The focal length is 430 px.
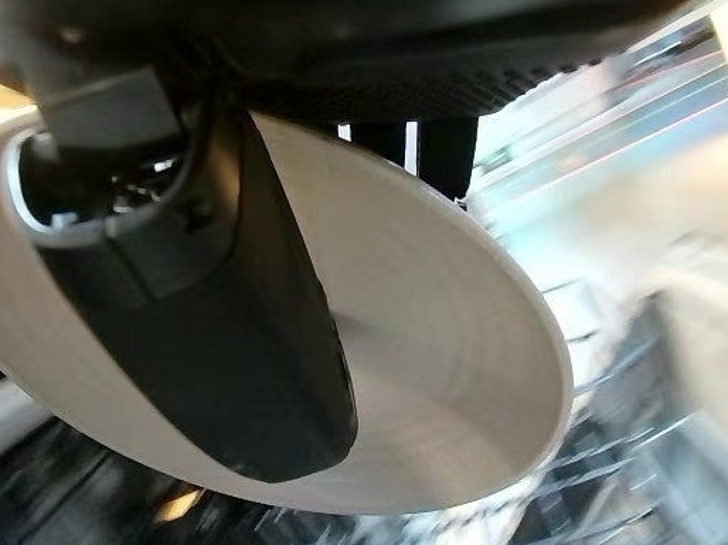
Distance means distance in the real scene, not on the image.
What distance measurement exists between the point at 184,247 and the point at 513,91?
0.053 meters

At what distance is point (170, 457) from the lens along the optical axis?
16.7cm

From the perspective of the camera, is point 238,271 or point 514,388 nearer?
point 238,271

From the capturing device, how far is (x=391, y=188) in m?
0.086

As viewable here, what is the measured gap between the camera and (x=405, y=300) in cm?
11.0

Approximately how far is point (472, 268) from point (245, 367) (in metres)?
0.055

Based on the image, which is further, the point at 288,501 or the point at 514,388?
the point at 288,501

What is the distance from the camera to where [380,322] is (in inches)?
4.65

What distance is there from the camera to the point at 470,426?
5.37 inches

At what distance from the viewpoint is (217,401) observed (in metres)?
0.064

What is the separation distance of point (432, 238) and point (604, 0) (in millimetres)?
51

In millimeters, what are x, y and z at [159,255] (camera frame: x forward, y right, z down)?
(49, -24, -2)

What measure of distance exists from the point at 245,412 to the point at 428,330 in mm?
61

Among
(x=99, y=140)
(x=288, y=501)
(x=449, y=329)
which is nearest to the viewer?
(x=99, y=140)

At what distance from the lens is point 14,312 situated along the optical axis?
120 millimetres

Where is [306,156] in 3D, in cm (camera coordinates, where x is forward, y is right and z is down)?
(8.3, -1.1, -2.2)

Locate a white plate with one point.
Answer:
(455,356)

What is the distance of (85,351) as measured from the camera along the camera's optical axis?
0.448ft
